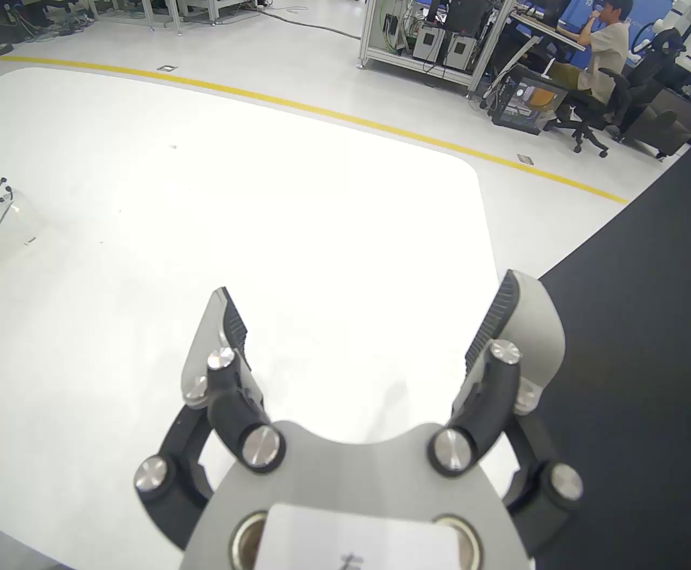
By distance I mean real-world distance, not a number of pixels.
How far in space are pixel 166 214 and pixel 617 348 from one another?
61.2cm

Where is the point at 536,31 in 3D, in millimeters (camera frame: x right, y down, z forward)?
(1539, -2068, 2095)

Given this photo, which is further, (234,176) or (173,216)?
(234,176)

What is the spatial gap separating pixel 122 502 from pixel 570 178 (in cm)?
280.7

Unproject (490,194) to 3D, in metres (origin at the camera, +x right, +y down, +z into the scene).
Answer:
(0.879, -0.507, 1.693)

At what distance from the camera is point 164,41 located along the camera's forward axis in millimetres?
2303

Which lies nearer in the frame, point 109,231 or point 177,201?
point 109,231

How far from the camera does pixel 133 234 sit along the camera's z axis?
26.8 centimetres

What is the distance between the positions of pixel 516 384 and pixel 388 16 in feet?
11.096

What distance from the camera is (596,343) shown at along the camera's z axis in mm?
387

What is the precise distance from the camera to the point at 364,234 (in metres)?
0.332

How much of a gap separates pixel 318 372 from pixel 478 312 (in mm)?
187

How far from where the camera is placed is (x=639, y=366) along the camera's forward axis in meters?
0.308

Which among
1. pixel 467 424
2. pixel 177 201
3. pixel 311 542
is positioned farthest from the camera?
pixel 177 201

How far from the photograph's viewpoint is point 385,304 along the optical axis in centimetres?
27.7

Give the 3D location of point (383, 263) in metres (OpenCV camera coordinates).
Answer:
(0.034, -0.010, 0.308)

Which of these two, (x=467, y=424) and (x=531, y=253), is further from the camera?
(x=531, y=253)

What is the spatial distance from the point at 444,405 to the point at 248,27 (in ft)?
13.893

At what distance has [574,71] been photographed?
2.058 meters

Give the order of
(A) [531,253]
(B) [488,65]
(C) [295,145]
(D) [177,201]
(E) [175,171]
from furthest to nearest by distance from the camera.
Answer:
(B) [488,65] → (A) [531,253] → (C) [295,145] → (E) [175,171] → (D) [177,201]

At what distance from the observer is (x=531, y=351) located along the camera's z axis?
8.4cm

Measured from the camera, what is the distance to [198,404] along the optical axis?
7.8 centimetres

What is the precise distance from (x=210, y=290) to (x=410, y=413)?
216 mm
